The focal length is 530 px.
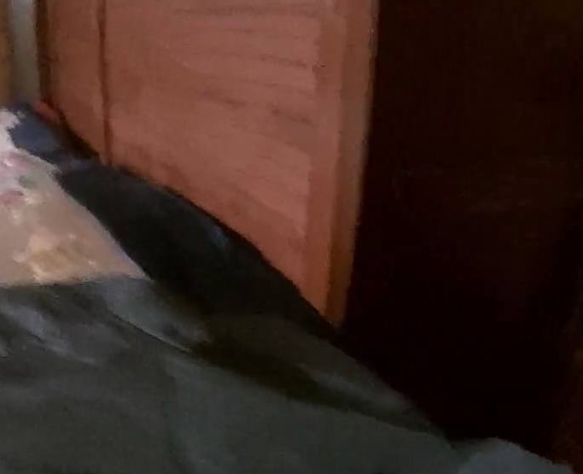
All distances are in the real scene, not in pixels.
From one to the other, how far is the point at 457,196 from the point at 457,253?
6.9cm

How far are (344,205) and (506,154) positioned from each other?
8.55 inches

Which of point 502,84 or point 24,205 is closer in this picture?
point 502,84

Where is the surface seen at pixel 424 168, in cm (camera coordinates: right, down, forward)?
(11.9, -6.5, 46.3)

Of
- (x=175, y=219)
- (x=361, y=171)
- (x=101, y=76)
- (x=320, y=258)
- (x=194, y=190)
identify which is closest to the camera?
(x=361, y=171)

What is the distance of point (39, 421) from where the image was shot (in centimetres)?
17.8

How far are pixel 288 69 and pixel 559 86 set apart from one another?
1.073 ft

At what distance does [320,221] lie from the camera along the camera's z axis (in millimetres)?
471

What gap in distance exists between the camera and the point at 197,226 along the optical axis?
594mm

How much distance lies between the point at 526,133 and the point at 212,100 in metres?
0.356

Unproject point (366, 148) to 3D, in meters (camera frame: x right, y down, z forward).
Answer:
(0.060, -0.073, 0.416)

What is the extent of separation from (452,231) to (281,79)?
0.225m

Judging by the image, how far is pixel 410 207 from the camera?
47.0 centimetres

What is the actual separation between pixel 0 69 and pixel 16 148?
0.745 m

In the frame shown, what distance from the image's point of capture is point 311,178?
47.1cm

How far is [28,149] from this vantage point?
116.4 centimetres

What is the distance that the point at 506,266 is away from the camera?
61.5 centimetres

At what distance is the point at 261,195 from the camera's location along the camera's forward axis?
556 millimetres

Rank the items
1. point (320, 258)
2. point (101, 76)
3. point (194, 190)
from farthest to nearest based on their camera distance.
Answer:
point (101, 76), point (194, 190), point (320, 258)

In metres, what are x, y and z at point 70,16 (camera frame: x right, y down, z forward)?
(-0.516, -0.569, 1.132)

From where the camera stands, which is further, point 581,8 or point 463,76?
point 581,8

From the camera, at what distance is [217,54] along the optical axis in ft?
1.892
